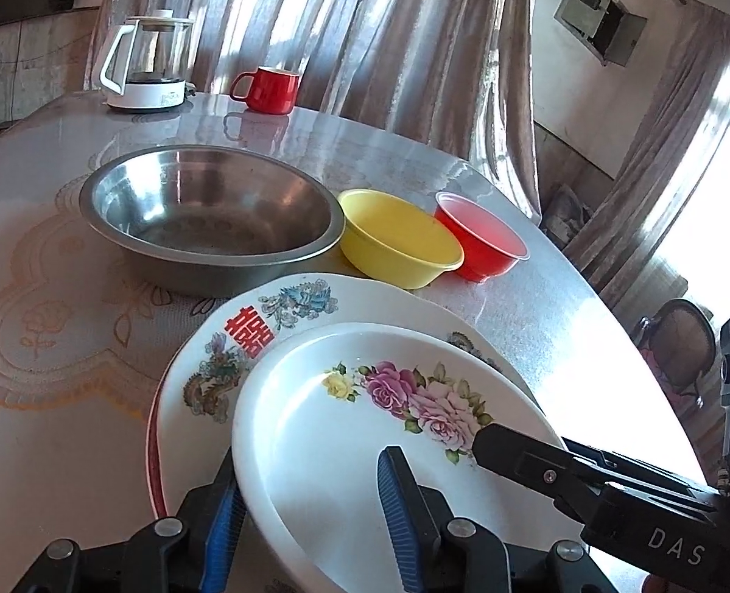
> The point at <565, 365> closer than the point at <266, 338>? Write 1 for yes and 0 for no.
0
> How far from the camera would you say the point at <560, 87> is, in centimetres?
It's 196 centimeters away.
> Depth reading at the point at <587, 188>, in centimetres?
Roughly 237 centimeters from the viewpoint.
> Give the depth of the point at <242, 61> relative to the camera. (Unit: centimetres)
Depth: 140 centimeters.
> In this picture, how far from the camera is the point at <614, 283>, in centimetres?
The camera is 195 centimeters from the point at <614, 283>.
> How far away does the point at <201, 528> sit from the point where this was shot, in centimetres?
Depth: 6 centimeters.
